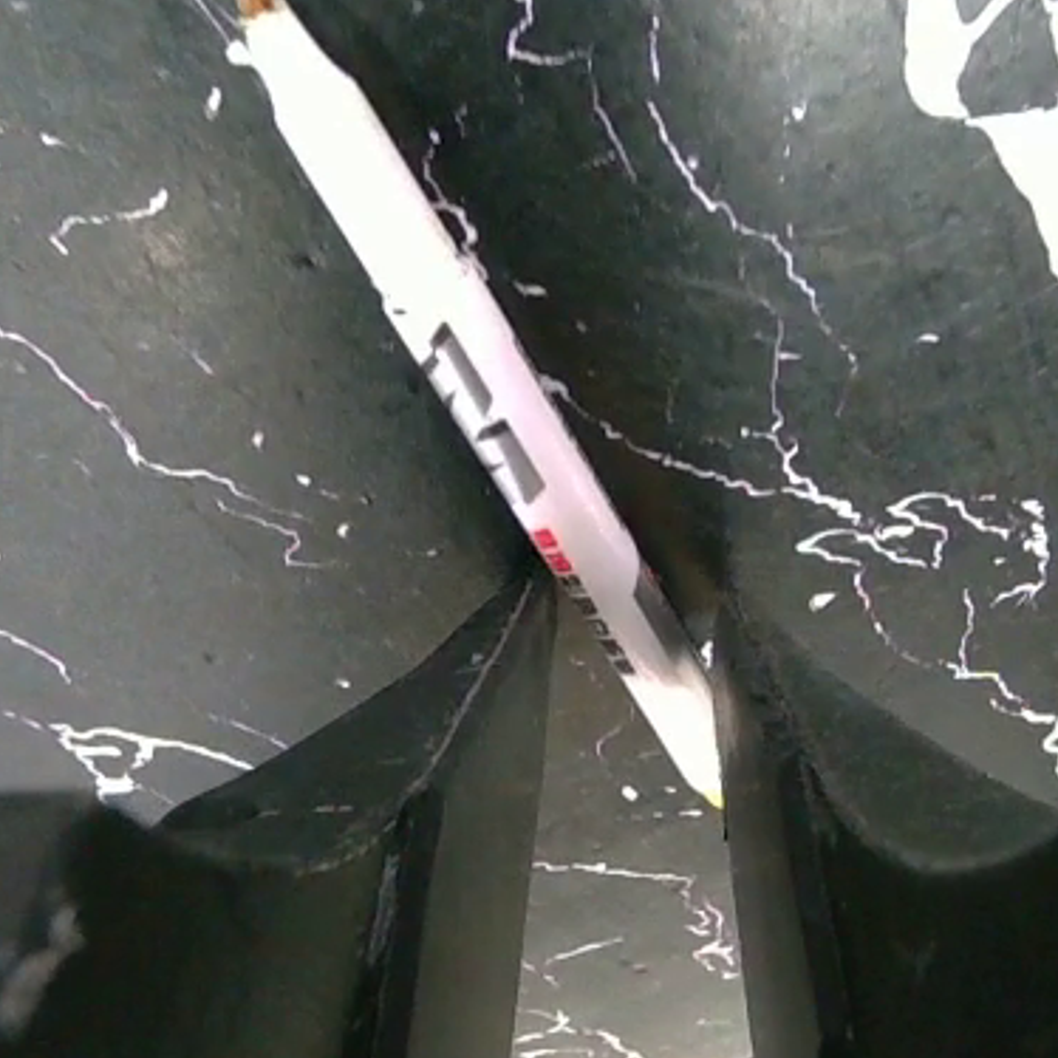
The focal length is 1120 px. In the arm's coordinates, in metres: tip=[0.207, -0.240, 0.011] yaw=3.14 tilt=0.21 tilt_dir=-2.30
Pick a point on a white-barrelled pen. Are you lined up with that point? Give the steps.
White-barrelled pen: at (448, 340)
Going straight down, the gripper lands at: (626, 586)
Offset right in the picture ≈ -0.018 m
Offset up in the picture ≈ 0.044 m
Picture right, in the arm's axes = (cos(yaw), sin(yaw)) = (cos(3.14), sin(3.14)) = (-1.000, 0.002)
Picture up, in the arm's axes = (-sin(yaw), cos(yaw)) = (-0.002, -1.000)
Move = offset right · picture right + offset up · picture up = -0.018 · (-1.000, 0.002) + 0.044 · (-0.002, -1.000) = (0.018, -0.044) m
Goal = tip + move = (0.207, -0.240) + (0.018, -0.044) = (0.225, -0.284) m
Distance to move = √(0.018² + (-0.044)²) = 0.048 m
Lined up (within 0.02 m)? 0.048 ≥ 0.02, so no
